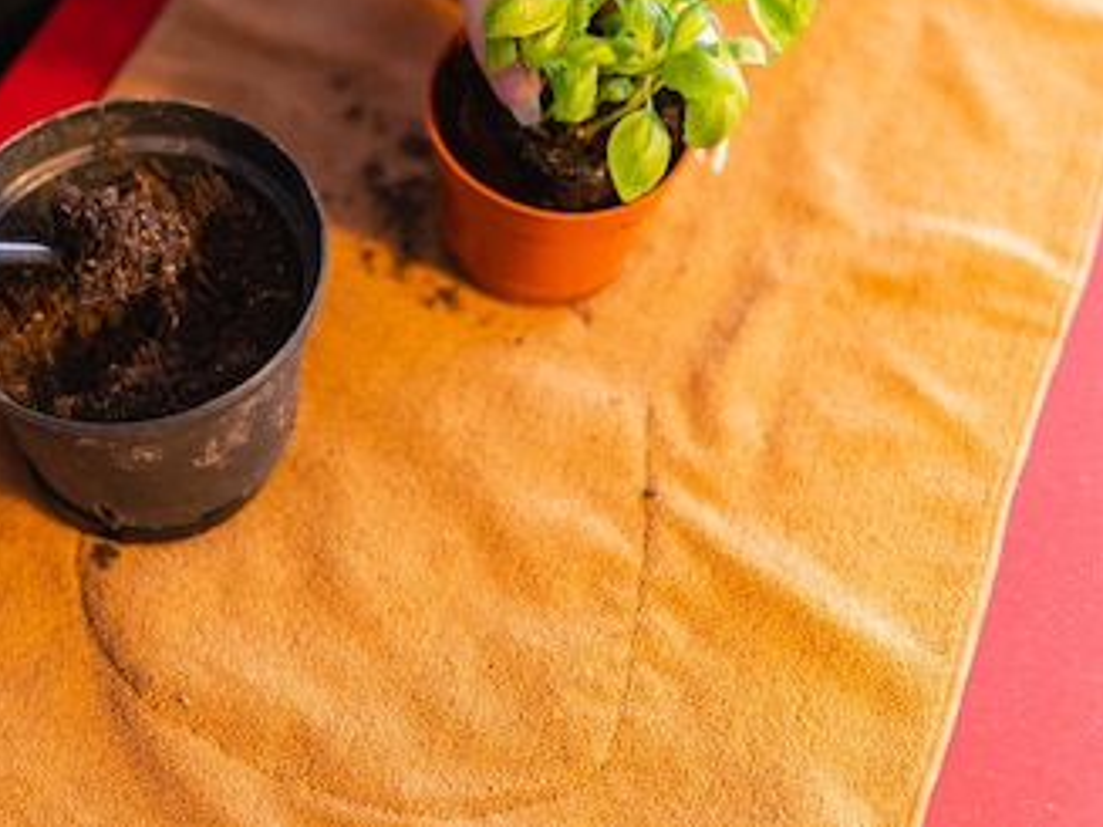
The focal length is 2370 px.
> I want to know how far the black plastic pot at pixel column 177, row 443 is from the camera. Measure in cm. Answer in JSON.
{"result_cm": 85.2}
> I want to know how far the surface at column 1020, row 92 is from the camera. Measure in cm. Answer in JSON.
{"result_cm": 105.7}
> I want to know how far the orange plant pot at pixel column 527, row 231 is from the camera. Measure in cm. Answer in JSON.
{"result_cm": 93.2}
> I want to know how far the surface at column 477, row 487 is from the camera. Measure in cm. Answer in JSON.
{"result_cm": 93.4}
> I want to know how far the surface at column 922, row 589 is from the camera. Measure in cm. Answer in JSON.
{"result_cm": 90.8}
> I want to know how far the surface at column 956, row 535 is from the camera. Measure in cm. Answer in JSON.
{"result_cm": 92.1}
